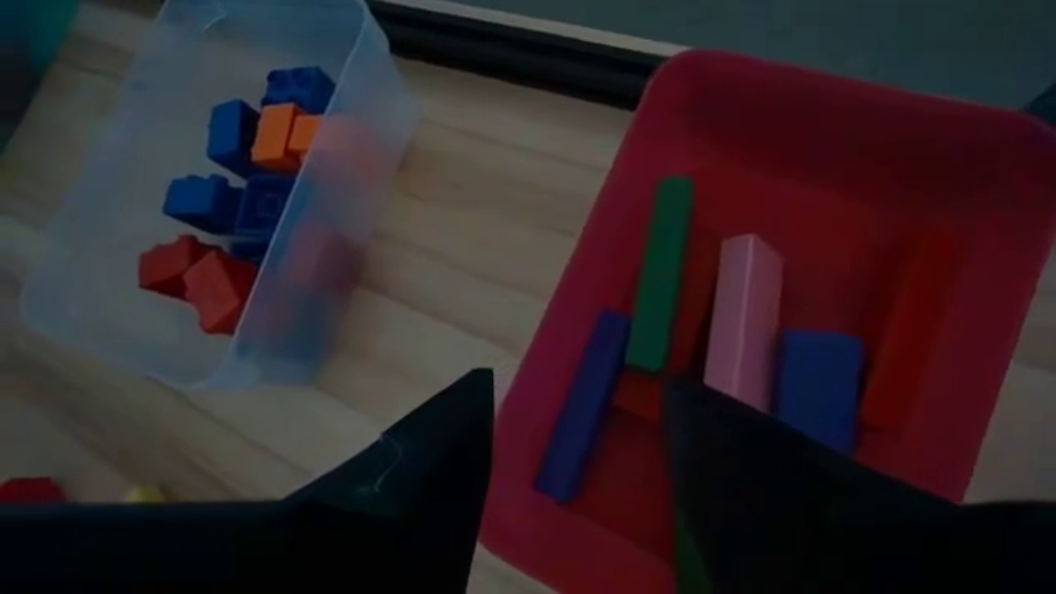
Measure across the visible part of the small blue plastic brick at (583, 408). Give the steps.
Real span ~ 7.3 cm
Endpoints: (552, 497), (618, 314)
Span in pixels = sqrt((618 - 552)**2 + (497 - 314)**2) = 195 px
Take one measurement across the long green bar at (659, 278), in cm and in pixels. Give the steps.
Real span ~ 7.4 cm
Endpoints: (644, 368), (678, 176)
Span in pixels = sqrt((678 - 644)**2 + (368 - 176)**2) = 195 px
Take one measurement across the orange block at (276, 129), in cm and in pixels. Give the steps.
Real span ~ 3.5 cm
Endpoints: (275, 170), (277, 104)
Span in pixels = sqrt((277 - 275)**2 + (170 - 104)**2) = 66 px
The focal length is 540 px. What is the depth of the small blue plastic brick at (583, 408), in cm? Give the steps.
Depth = focal length * real span / span in pixels = 540 * 7.3 / 195 = 20.2 cm
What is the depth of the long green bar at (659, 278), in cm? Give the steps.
Depth = focal length * real span / span in pixels = 540 * 7.4 / 195 = 20.5 cm
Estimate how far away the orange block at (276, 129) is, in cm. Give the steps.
Depth = focal length * real span / span in pixels = 540 * 3.5 / 66 = 28.6 cm
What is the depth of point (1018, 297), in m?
0.152
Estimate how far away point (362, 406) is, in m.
0.259
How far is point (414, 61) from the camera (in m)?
0.303
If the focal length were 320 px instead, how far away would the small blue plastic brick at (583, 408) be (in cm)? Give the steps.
Depth = focal length * real span / span in pixels = 320 * 7.3 / 195 = 12.0 cm
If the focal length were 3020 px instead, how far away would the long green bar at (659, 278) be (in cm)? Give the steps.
Depth = focal length * real span / span in pixels = 3020 * 7.4 / 195 = 114.6 cm
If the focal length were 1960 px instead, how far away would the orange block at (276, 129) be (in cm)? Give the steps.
Depth = focal length * real span / span in pixels = 1960 * 3.5 / 66 = 103.9 cm
